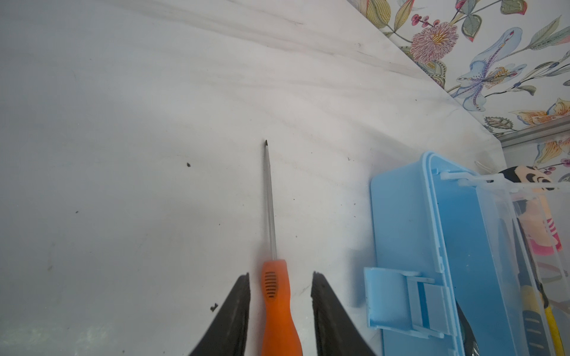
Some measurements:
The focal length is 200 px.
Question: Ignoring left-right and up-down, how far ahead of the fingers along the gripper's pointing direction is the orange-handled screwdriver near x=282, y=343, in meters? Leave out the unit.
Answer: 0.011

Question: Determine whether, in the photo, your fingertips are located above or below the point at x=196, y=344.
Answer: above

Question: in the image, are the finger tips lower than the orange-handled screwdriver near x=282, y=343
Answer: no

